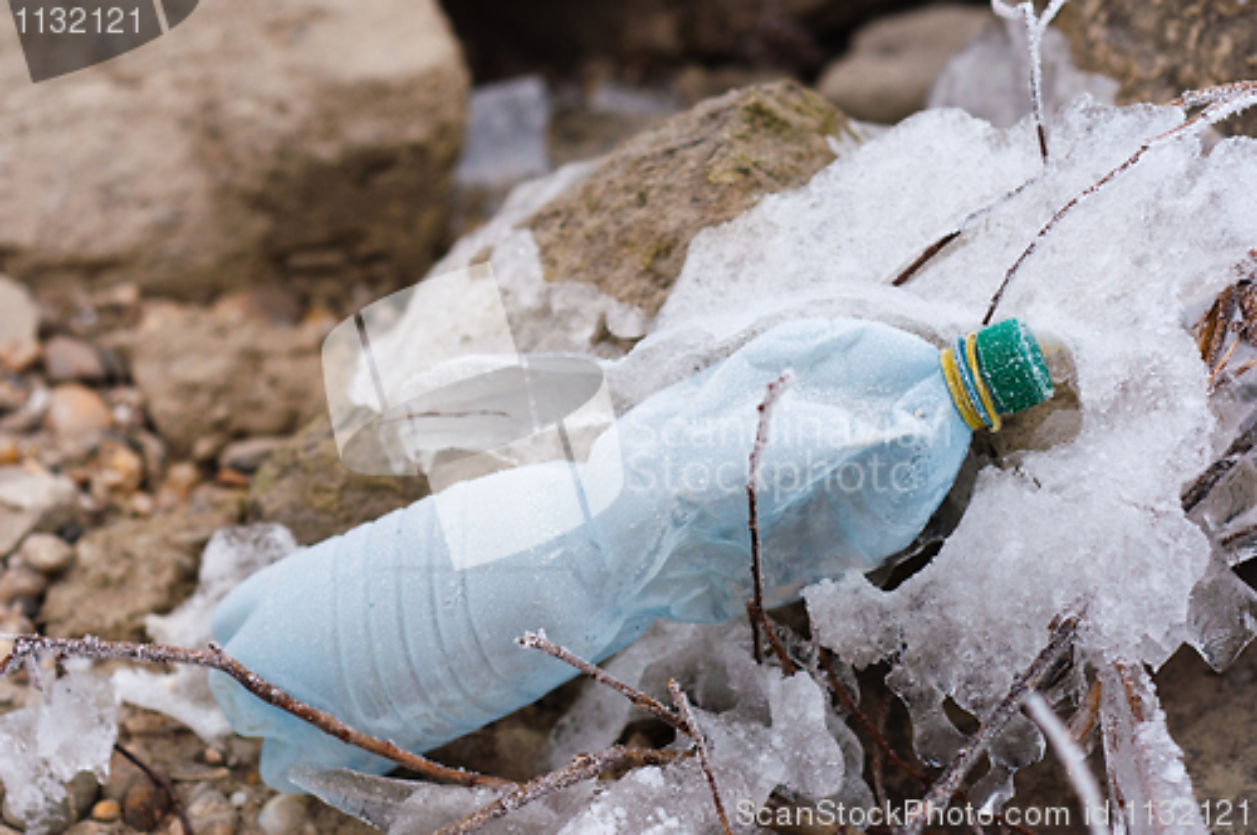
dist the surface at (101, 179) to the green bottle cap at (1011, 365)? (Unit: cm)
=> 53.6
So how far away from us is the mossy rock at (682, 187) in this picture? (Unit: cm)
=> 52.7
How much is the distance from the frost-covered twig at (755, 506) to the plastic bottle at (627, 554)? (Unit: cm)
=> 6.0
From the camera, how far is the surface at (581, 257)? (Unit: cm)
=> 53.6
